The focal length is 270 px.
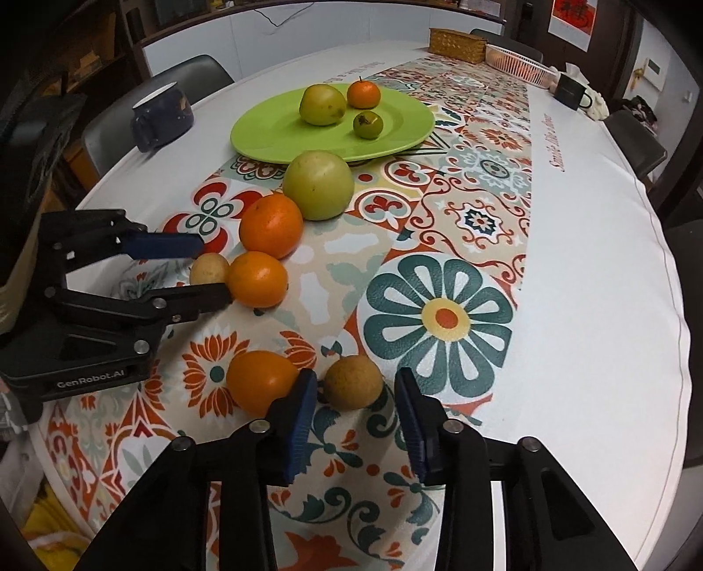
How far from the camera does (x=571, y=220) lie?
19.6cm

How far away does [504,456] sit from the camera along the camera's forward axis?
0.215 feet

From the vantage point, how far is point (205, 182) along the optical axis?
0.22m

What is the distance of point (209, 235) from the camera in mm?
185

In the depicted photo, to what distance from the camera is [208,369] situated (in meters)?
0.14

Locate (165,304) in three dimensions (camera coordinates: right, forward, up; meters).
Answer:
(-0.092, 0.108, -0.001)

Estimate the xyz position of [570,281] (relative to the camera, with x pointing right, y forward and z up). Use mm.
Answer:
(168, 163, 16)

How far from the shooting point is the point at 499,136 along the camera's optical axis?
10.21 inches

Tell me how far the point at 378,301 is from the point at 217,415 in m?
0.11

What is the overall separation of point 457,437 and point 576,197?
30.7 centimetres

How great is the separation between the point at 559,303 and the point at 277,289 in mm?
189

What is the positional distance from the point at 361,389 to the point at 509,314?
0.348 feet

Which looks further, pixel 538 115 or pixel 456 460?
pixel 538 115

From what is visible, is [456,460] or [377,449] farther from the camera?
[377,449]

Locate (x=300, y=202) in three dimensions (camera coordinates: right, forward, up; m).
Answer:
(-0.035, 0.163, 0.064)

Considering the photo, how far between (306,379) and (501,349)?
0.11m

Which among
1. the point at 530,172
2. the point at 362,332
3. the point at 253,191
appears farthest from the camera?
the point at 530,172

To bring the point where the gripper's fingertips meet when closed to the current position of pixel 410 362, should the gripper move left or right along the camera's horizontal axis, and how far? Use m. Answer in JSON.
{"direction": "right", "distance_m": 0.028}

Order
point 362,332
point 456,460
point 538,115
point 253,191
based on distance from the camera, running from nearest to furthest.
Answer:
point 456,460, point 362,332, point 253,191, point 538,115

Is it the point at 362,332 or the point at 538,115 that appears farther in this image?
the point at 538,115

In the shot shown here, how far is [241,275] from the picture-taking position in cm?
13.6

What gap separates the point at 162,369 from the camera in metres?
0.14

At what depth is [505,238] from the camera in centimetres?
18.0

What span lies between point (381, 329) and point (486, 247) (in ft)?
0.33

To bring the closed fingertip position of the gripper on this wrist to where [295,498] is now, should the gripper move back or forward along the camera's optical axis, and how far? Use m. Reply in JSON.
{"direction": "back", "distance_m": 0.021}

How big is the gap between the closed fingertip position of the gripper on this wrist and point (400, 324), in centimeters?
4.0

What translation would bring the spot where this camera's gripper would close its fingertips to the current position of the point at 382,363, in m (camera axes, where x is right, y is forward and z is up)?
(0.013, 0.011, 0.005)
